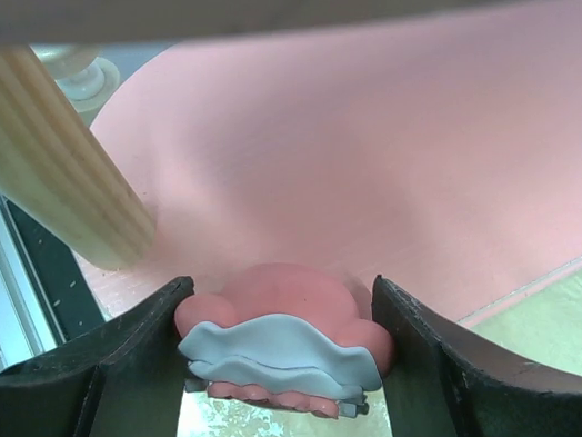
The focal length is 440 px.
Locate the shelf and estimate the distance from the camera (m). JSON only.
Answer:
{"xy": [423, 156], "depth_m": 0.184}

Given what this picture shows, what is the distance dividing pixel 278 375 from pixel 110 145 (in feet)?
0.455

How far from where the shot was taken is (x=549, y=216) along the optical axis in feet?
0.559

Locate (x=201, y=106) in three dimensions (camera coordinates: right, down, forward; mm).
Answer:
(-41, -51, 201)

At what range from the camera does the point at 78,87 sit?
0.799 ft

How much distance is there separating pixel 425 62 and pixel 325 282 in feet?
0.443

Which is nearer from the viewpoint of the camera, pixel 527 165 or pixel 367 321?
pixel 367 321

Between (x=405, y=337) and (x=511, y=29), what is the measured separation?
0.189m

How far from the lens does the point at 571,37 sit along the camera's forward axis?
0.208 meters

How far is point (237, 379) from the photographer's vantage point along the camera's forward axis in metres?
0.105

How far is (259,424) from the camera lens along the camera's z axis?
0.316m

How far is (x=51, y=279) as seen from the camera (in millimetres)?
381

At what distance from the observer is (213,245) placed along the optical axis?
0.171m

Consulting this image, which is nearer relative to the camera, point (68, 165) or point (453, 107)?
point (68, 165)

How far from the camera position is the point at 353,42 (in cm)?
21.4

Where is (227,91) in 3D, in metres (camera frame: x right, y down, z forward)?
(-0.030, -0.059, 0.204)

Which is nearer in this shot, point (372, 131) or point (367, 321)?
point (367, 321)

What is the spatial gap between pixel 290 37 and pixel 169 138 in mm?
79
